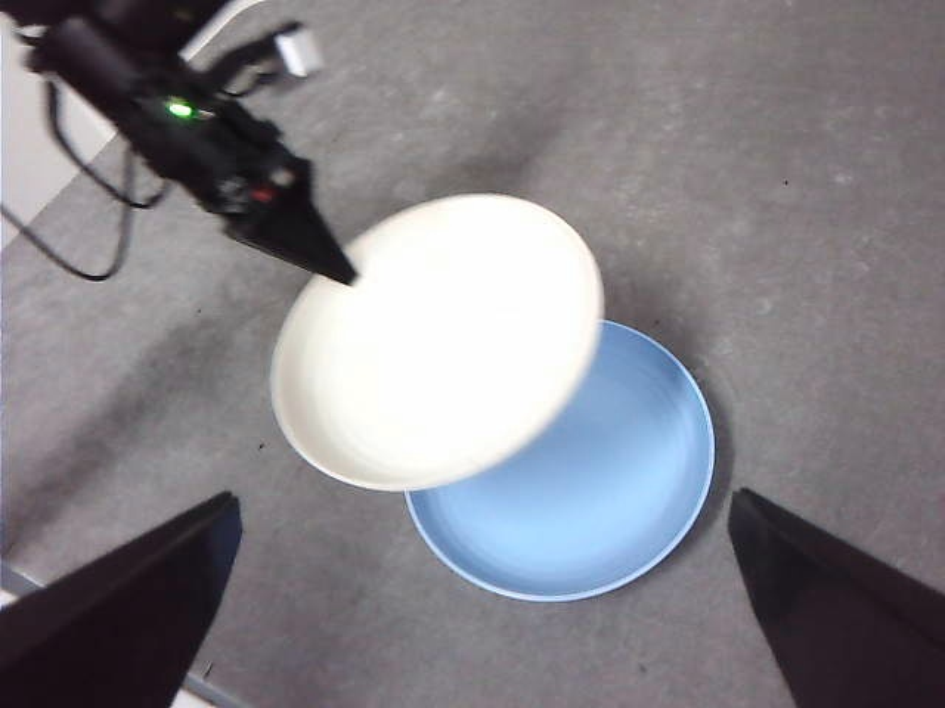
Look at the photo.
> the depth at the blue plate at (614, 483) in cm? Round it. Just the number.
42
